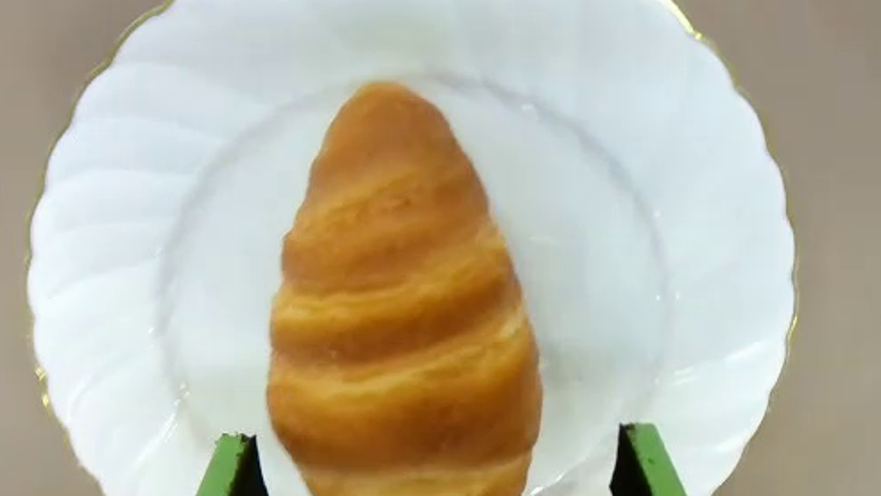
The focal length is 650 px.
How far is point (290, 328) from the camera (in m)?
0.148
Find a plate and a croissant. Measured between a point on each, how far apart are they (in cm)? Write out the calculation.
Plate: pixel (675, 149), depth ≈ 15.5 cm
Croissant: pixel (402, 333), depth ≈ 13.8 cm
Gap in the image plane ≈ 8.3 cm
Depth gap = 15.5 - 13.8 = 1.7 cm
Distance = √(gap in the image plane² + depth gap²) = √(8.3² + 1.7²) = 8.5 cm
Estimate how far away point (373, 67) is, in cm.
15.0
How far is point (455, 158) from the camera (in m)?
0.146
